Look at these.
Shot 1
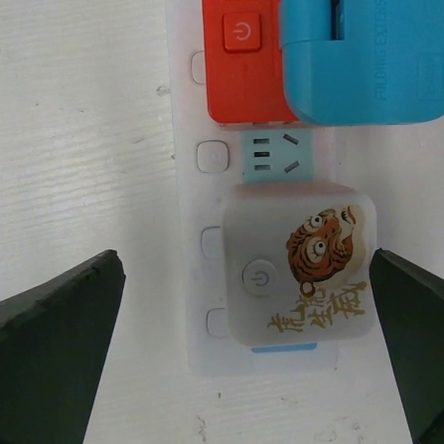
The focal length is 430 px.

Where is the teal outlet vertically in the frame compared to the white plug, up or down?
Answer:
up
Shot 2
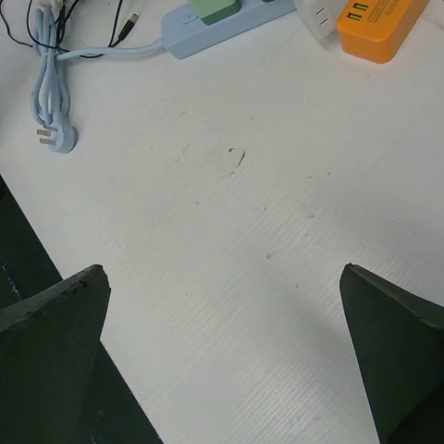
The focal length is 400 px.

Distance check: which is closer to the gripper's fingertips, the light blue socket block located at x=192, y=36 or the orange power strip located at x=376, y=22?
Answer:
orange power strip
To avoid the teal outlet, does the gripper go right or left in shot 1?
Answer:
left
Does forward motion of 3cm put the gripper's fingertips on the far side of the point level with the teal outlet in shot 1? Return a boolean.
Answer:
false
